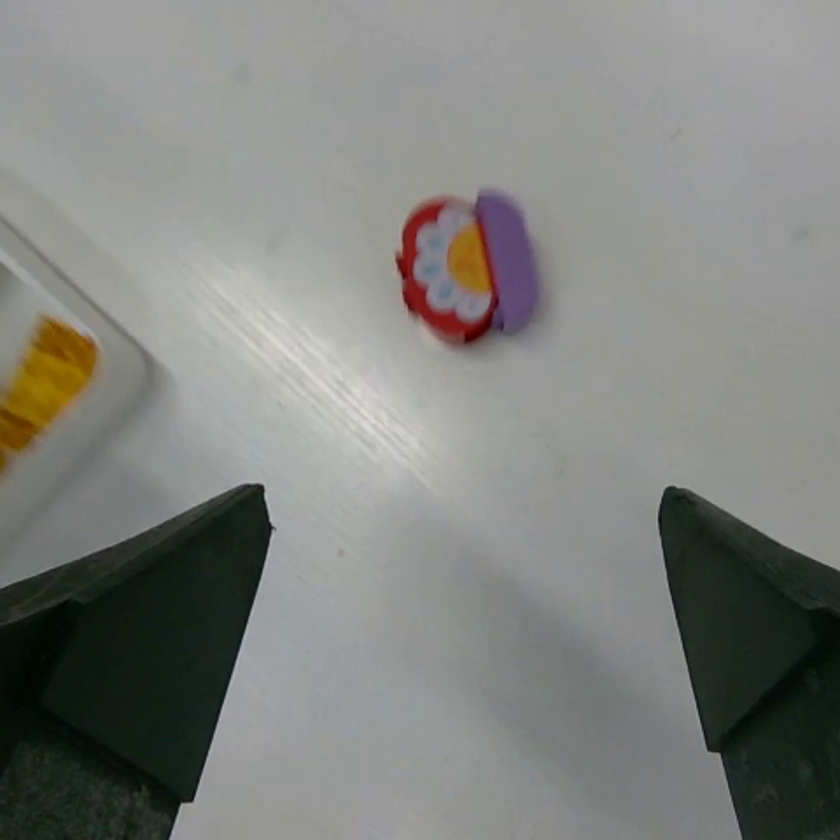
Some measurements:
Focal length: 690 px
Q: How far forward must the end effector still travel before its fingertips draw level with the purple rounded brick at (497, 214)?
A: Something like 18.9 centimetres.
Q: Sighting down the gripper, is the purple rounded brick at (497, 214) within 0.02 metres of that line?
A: No.
